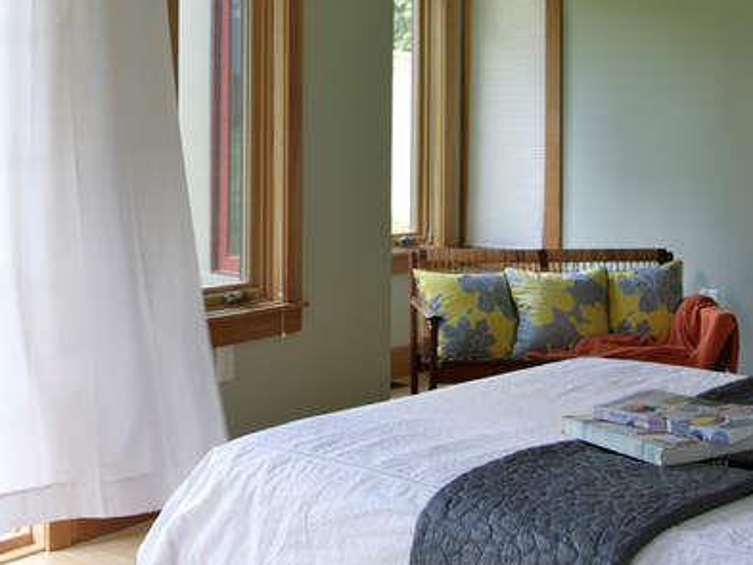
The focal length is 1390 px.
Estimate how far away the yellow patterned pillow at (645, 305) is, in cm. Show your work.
Opposite edges: (645, 261), (645, 338)
Physical span ≈ 29.3 cm
Apparent span = 338 - 261 = 77 px
Distance from the camera = focal length * physical span / apparent span = 1390 * 29.3 / 77 = 528.9 cm
